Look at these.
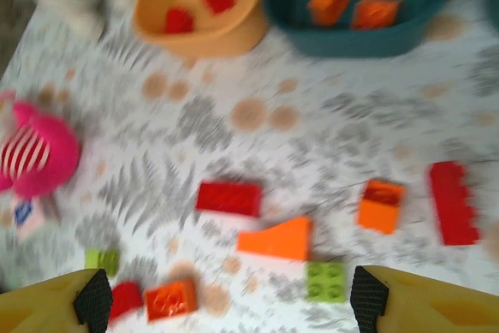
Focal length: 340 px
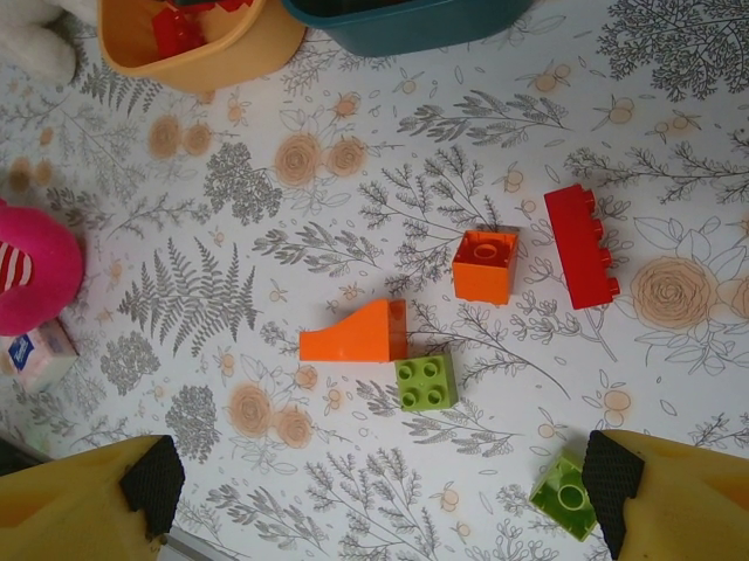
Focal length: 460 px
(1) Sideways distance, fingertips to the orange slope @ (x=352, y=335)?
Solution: left: 1.6 cm
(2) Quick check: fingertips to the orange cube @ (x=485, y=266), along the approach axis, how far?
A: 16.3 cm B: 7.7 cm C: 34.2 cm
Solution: A
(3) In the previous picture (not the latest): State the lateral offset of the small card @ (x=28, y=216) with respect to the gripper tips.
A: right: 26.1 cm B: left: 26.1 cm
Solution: B
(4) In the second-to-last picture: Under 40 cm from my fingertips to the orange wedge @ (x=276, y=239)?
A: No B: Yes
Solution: B
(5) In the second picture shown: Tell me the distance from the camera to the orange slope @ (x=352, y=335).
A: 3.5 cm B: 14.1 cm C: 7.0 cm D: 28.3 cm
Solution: D
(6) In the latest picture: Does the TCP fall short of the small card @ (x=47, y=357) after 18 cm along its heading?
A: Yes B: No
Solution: A
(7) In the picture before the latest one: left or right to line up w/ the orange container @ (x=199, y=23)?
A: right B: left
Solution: B
